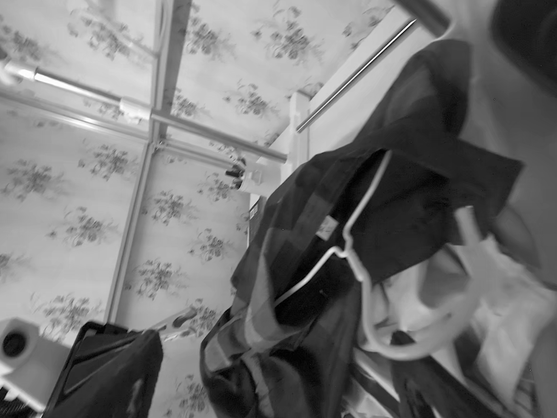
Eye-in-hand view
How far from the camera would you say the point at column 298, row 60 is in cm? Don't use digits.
fifty-nine centimetres
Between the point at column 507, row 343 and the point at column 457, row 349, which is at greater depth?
the point at column 457, row 349
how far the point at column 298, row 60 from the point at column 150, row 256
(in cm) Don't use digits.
seventy centimetres
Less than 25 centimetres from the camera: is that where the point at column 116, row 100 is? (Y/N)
N
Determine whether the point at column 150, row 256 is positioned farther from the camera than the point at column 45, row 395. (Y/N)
Y
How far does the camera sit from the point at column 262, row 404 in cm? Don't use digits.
twenty-six centimetres
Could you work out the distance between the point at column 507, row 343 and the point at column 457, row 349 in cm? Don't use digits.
five centimetres
